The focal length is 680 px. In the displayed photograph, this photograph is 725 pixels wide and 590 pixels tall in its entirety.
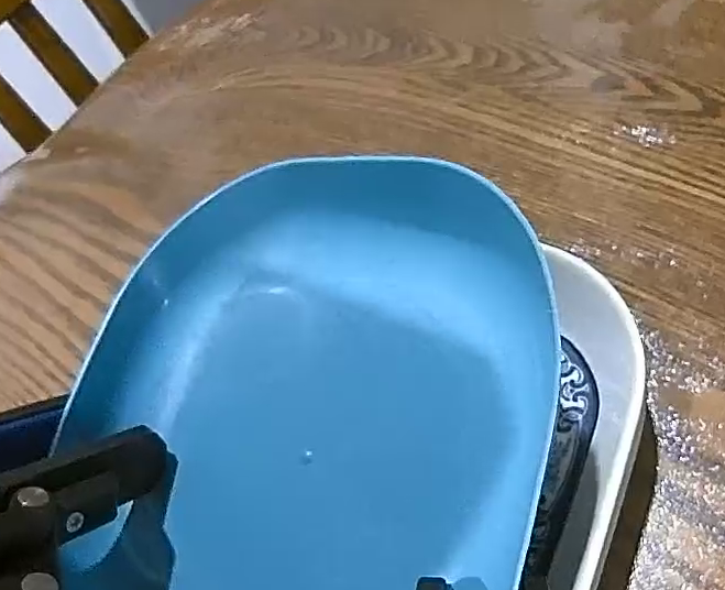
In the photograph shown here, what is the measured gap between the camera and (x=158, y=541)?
15.5 centimetres

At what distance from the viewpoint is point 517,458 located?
0.127 m

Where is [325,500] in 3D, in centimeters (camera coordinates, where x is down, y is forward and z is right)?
(4.5, 14.5, -0.9)

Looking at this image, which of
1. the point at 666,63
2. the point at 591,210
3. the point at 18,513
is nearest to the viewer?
the point at 18,513

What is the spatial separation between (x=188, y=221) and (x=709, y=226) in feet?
0.496

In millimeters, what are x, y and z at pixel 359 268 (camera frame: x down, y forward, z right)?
(-7, 169, -1)

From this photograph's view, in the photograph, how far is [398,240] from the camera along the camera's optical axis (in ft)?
0.536

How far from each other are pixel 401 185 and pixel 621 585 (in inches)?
4.13

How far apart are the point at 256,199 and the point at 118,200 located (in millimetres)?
143

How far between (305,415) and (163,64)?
292 millimetres

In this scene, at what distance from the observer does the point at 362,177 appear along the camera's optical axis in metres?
0.163

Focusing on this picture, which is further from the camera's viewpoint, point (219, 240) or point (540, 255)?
point (219, 240)

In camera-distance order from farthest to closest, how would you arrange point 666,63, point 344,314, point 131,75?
point 131,75 → point 666,63 → point 344,314

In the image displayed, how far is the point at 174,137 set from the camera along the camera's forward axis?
0.314m

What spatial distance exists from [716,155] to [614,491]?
137 millimetres

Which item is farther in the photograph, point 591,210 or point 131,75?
point 131,75

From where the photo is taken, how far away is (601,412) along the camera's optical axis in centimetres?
13.7

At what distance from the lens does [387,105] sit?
10.66 inches

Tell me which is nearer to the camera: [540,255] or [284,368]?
[540,255]

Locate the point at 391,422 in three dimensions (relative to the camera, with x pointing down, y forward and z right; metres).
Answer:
(0.028, 0.148, 0.006)

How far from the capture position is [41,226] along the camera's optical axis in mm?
311

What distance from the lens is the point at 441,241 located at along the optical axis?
155 millimetres
